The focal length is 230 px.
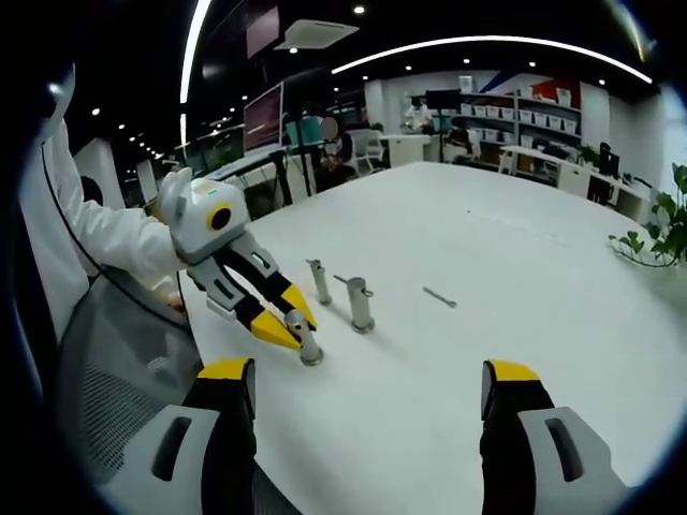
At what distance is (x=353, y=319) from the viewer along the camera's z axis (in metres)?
0.249

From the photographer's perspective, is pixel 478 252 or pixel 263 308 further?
pixel 478 252

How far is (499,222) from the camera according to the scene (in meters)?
0.437

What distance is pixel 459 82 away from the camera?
360.7cm

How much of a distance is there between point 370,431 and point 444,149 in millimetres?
4370

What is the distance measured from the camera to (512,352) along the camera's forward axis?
190 millimetres

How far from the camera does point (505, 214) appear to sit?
18.70 inches

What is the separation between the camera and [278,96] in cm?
57.5

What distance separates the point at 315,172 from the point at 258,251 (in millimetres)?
2347

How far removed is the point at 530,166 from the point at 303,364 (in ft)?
17.221

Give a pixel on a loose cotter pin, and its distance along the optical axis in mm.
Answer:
(439,297), 279 mm

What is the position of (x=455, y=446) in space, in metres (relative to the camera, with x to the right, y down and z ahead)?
(0.079, 0.149, 0.127)

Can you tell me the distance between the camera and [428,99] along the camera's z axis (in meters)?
3.028

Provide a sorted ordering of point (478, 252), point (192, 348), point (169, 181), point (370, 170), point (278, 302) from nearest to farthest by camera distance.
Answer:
point (169, 181)
point (278, 302)
point (192, 348)
point (478, 252)
point (370, 170)

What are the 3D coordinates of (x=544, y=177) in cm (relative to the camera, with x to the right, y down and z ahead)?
(366.6, -167.7, 312.5)

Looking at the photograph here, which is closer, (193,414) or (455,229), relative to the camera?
(193,414)

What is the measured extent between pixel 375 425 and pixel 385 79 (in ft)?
22.368

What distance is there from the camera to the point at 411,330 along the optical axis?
0.242 metres
